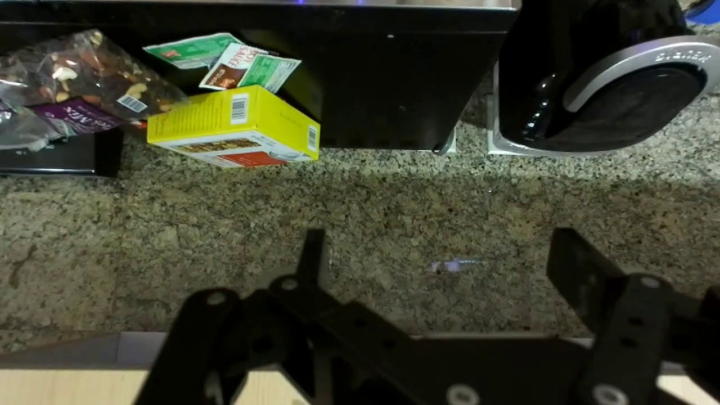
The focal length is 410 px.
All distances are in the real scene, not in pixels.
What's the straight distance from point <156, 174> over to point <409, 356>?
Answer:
81.2 cm
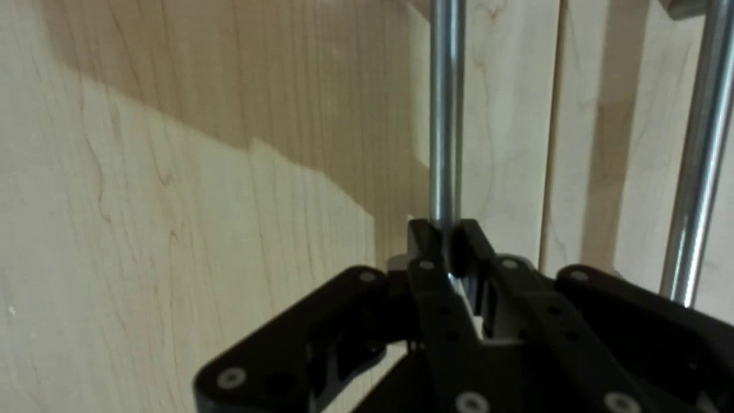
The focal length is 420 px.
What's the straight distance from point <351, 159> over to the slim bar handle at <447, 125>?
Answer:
5.2 cm
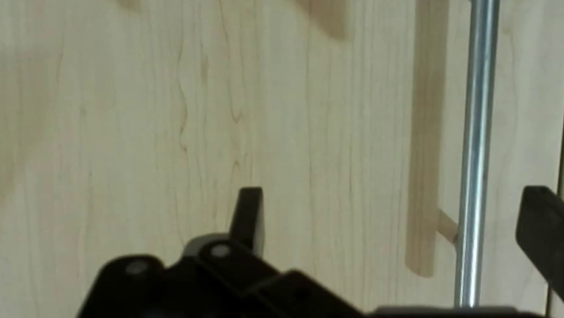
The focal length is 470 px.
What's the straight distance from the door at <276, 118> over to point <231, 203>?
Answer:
5.8 cm
